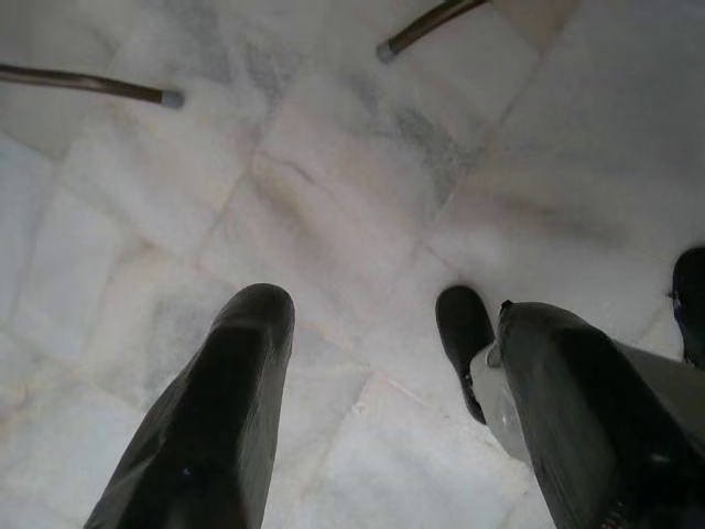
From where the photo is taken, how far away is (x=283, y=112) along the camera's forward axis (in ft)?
2.136

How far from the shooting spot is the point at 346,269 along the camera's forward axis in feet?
2.161

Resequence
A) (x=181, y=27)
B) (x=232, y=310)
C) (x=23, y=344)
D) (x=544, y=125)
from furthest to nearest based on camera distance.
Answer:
(x=23, y=344) → (x=181, y=27) → (x=544, y=125) → (x=232, y=310)

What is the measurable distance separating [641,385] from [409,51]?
639 millimetres

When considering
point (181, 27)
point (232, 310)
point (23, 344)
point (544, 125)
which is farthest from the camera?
point (23, 344)

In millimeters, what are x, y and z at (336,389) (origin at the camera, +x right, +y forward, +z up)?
(-30, 669, -190)

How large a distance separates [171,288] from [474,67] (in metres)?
0.550

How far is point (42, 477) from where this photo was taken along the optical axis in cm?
74.7

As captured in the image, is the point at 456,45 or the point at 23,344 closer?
the point at 456,45

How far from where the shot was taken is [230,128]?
0.662 metres

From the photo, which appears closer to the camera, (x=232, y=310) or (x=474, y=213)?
(x=232, y=310)

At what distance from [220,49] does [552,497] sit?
719mm

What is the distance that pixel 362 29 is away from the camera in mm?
628

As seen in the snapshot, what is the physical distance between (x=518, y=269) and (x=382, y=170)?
237 millimetres

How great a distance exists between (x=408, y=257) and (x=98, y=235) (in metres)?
0.486

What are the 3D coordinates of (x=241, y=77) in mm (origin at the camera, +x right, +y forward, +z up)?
(-168, 656, 271)

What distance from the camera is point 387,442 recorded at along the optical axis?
0.664 metres

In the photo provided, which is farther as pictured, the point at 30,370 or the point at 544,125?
the point at 30,370

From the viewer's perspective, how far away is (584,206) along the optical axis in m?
0.613

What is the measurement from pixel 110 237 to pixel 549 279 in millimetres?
663

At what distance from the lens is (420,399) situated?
654 millimetres

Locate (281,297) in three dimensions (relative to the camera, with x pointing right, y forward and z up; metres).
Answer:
(-0.016, 0.094, -0.007)

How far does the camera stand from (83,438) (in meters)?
0.732
